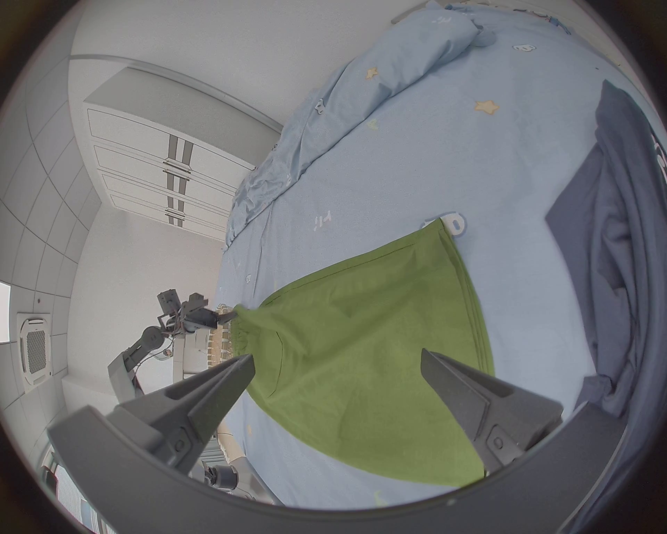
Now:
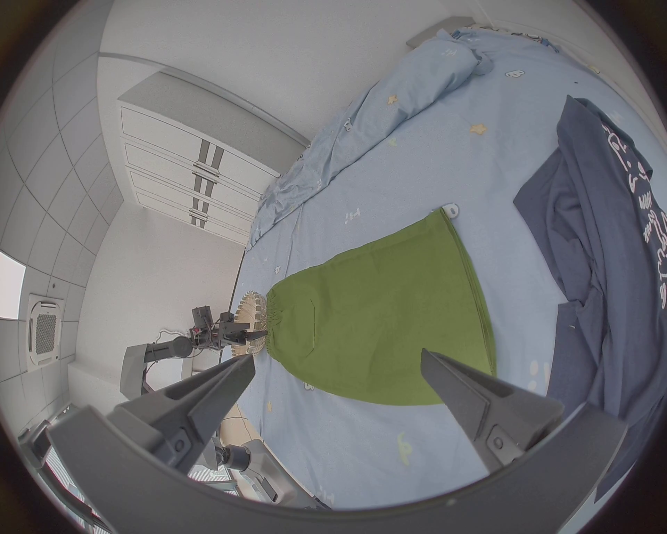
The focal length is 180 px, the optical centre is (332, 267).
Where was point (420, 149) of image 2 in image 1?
[408, 132]
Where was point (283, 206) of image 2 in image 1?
[254, 204]
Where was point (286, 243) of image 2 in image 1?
[256, 248]
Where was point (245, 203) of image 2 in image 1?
[221, 199]
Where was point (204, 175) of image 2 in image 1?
[176, 172]
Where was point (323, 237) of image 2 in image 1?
[291, 245]
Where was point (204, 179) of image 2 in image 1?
[176, 177]
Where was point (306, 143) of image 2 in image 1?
[283, 131]
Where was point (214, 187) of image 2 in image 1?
[187, 184]
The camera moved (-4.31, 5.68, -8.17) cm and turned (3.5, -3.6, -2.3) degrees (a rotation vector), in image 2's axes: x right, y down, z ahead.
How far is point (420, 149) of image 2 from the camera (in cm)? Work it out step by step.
Match in image 1: (408, 132)
Lens distortion: too large to triangulate
Depth ~ 32.6 cm
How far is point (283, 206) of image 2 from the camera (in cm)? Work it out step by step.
Match in image 1: (254, 204)
Lens distortion: too large to triangulate
Depth ~ 85.0 cm
